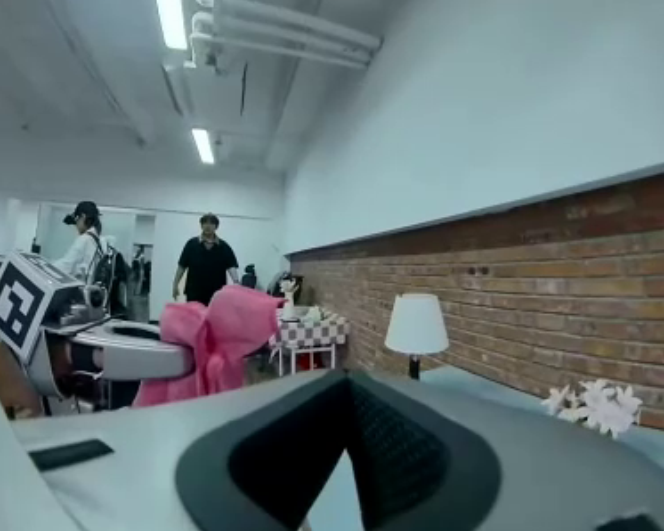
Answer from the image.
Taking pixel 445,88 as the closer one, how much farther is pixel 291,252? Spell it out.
Three hundred sixteen centimetres.
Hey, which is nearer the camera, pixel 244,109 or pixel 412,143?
Pixel 412,143.
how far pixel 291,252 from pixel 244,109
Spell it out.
Two hundred thirteen centimetres.
